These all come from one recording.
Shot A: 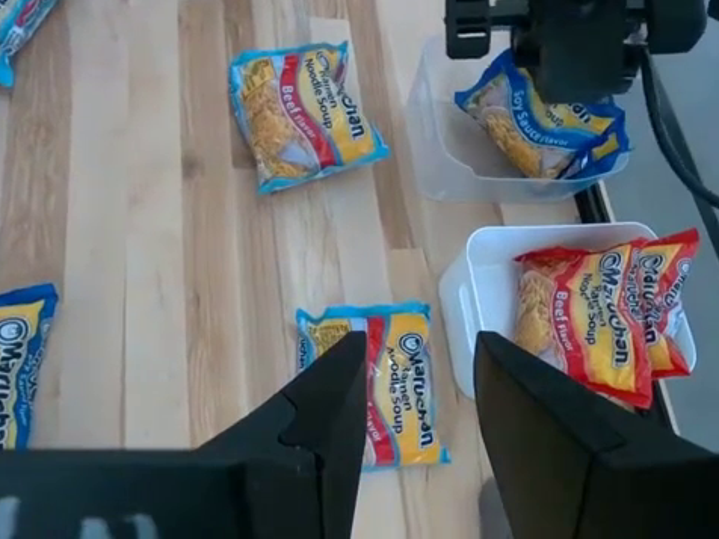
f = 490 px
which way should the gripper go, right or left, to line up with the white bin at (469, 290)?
right

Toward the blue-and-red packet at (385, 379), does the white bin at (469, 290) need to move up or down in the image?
down

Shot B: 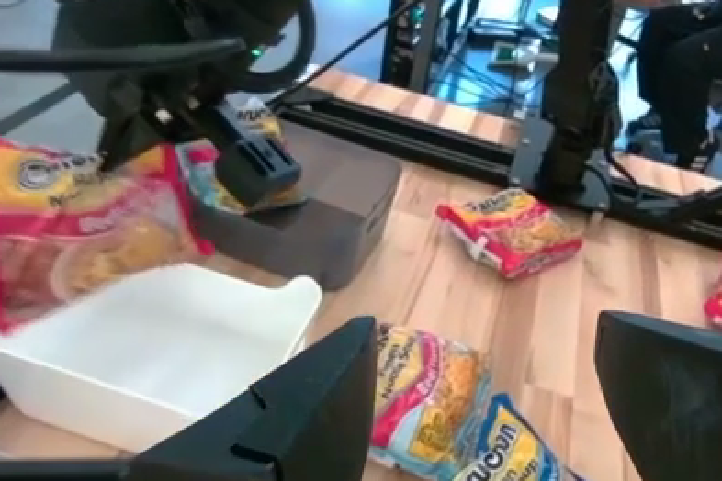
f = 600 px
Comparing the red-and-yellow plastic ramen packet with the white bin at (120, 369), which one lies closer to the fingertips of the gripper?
red-and-yellow plastic ramen packet

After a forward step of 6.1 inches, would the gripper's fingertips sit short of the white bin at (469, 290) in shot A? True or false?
true

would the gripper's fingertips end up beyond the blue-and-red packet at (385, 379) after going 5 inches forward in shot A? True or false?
false

